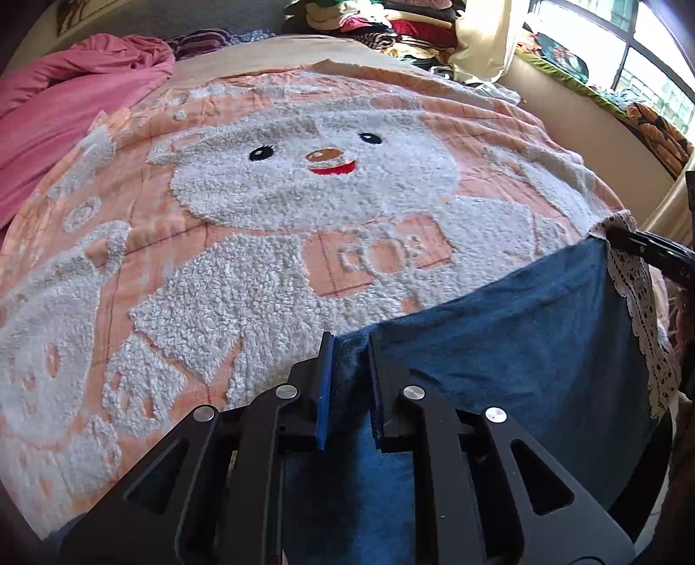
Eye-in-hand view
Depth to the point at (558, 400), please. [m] roughly 0.101 m
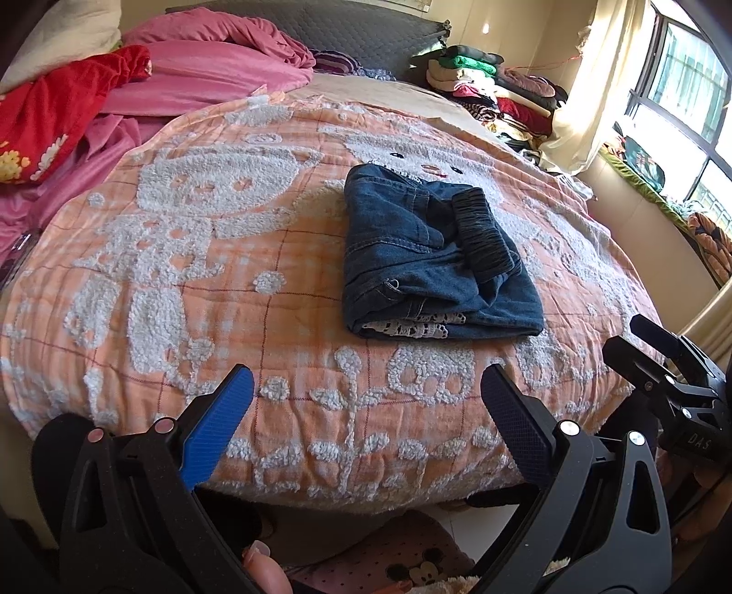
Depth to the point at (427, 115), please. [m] roughly 0.823 m
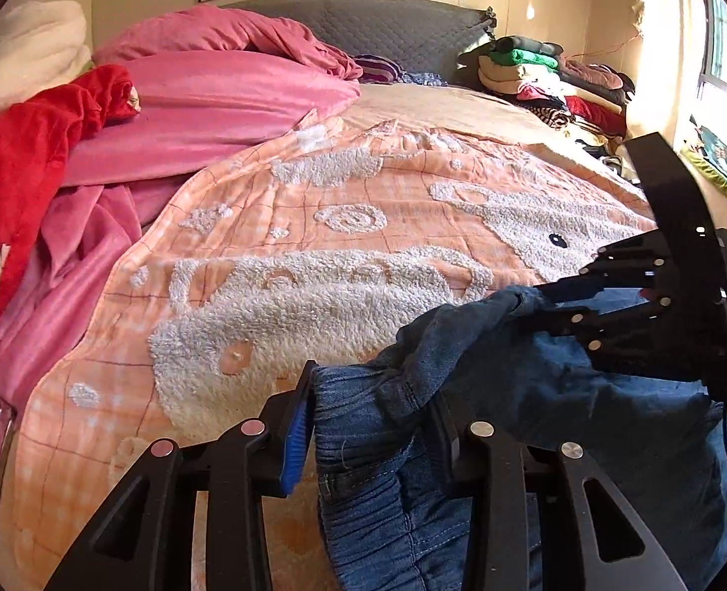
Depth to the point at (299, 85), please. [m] roughly 0.505 m
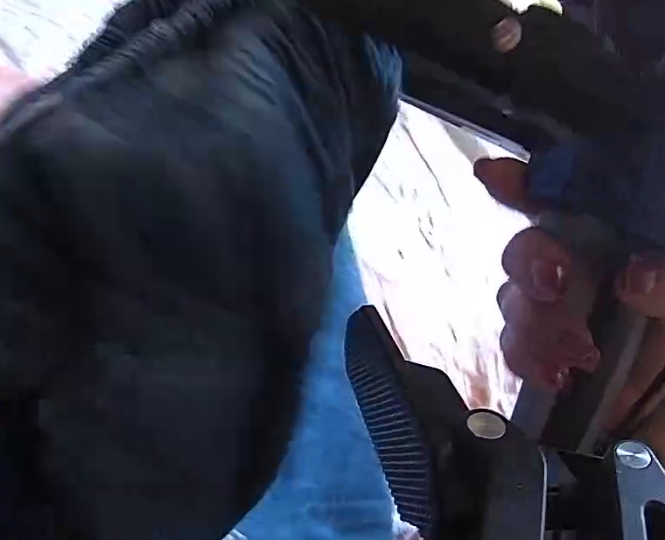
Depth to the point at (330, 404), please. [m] roughly 0.243 m
